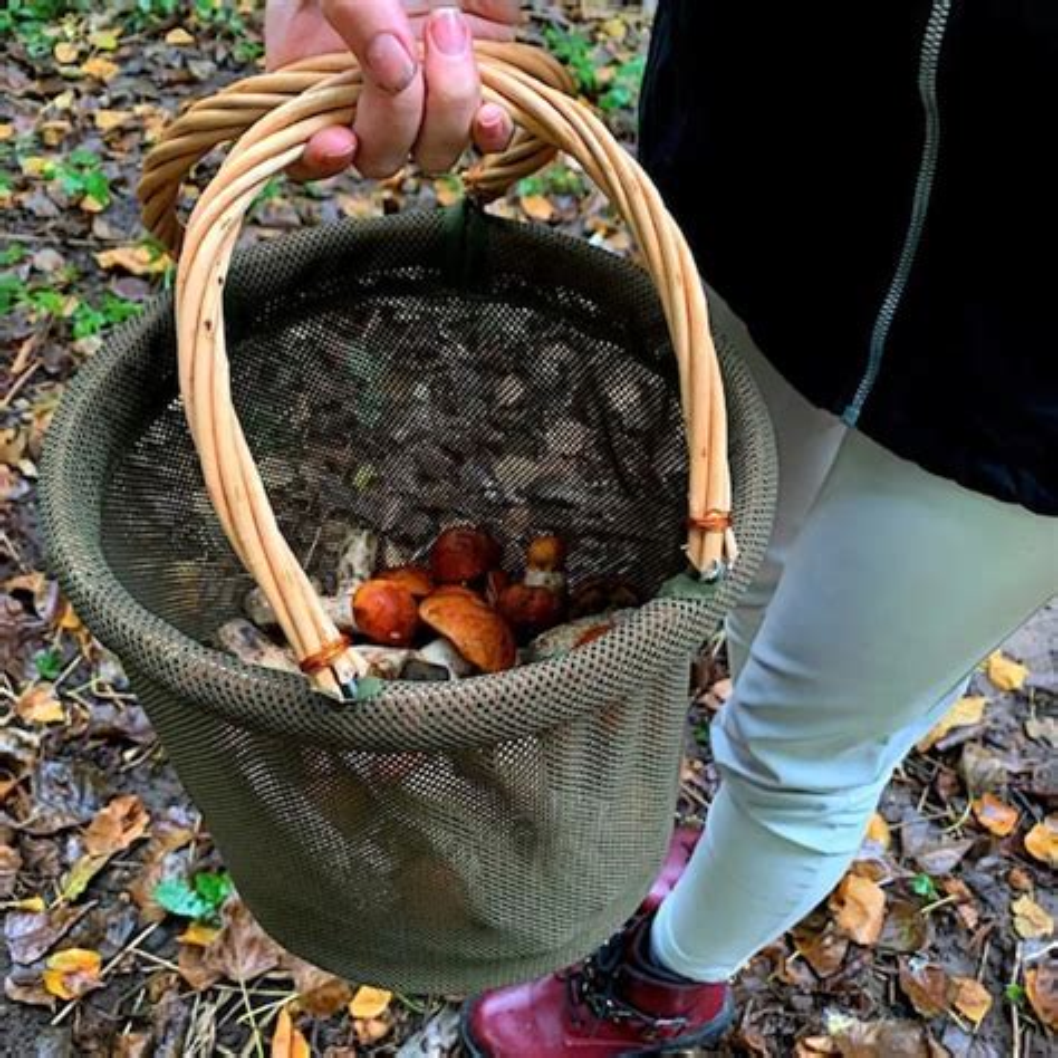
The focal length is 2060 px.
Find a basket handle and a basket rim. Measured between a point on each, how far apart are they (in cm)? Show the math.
Basket handle: at (271, 152), depth ≈ 84.9 cm
Basket rim: at (295, 693), depth ≈ 82.2 cm
Gap across the image ≈ 22.1 cm
Depth gap = 84.9 - 82.2 = 2.7 cm
Straight-line distance = sqrt(gap across the image^2 + depth gap^2) = sqrt(22.1^2 + 2.7^2) = 22.3 cm
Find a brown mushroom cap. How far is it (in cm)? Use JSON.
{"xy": [472, 628], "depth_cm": 106.5}
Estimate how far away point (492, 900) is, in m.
0.961
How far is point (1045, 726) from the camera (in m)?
1.461
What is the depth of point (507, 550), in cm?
119.3
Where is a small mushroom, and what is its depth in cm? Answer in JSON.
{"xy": [536, 590], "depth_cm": 112.4}
